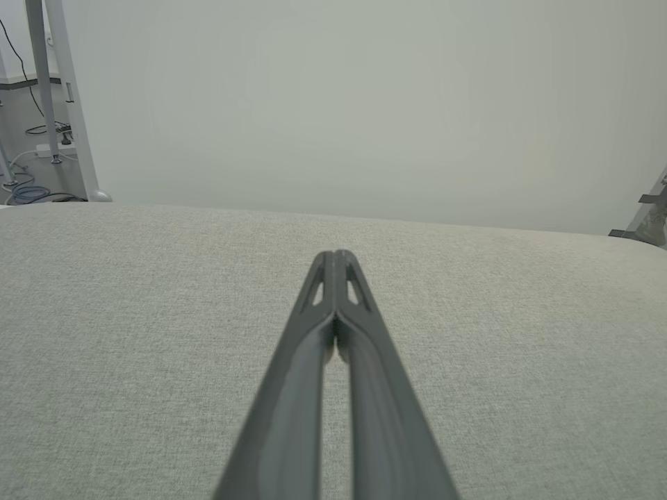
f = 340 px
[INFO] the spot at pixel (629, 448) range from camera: 241 mm
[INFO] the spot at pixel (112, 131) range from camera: 620 mm
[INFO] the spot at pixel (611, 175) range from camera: 709 mm
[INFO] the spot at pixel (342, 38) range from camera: 548 mm
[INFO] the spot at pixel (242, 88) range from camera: 586 mm
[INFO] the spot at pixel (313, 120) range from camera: 621 mm
